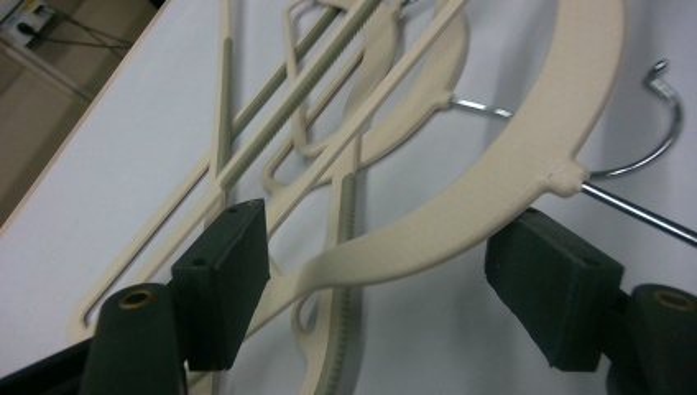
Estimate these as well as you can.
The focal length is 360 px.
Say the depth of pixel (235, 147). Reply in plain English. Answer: Looking through the camera, pixel (235, 147) is about 9.0 in away.
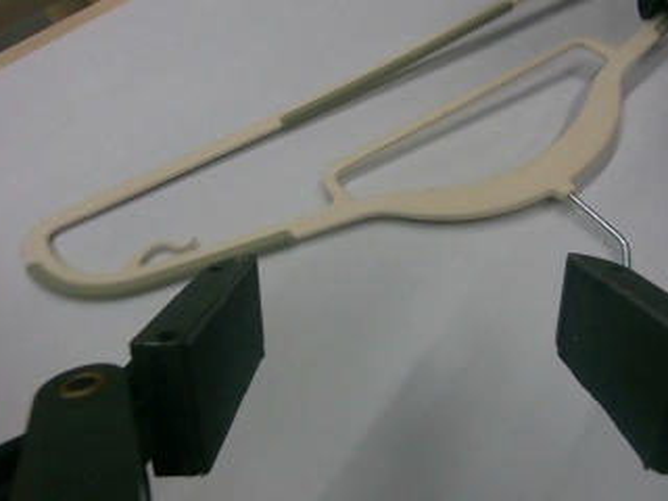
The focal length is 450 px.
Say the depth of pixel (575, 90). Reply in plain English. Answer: Looking through the camera, pixel (575, 90) is about 8.5 in away.
